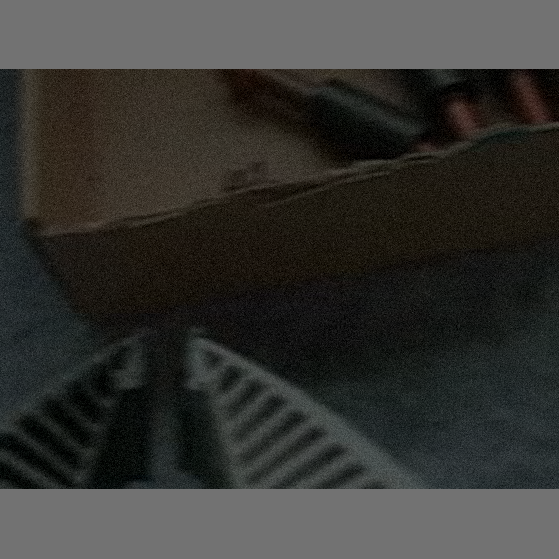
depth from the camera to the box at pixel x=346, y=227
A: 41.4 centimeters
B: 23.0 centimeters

B

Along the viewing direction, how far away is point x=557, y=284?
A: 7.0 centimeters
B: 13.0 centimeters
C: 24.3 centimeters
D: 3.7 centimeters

C

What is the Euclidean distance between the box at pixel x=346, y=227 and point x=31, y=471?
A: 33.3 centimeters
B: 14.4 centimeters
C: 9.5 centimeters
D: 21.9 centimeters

B

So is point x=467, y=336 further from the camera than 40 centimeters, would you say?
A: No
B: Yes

A

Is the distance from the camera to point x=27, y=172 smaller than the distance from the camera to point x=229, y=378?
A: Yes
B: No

B

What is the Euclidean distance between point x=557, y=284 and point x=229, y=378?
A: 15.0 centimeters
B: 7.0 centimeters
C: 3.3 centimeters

A

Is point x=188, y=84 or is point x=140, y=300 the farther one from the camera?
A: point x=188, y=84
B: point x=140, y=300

A

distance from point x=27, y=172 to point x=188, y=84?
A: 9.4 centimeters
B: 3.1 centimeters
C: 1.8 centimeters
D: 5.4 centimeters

A

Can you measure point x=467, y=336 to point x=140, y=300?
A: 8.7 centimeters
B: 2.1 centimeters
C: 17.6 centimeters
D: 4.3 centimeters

A

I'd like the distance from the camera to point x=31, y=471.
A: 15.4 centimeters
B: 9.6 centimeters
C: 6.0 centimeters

B

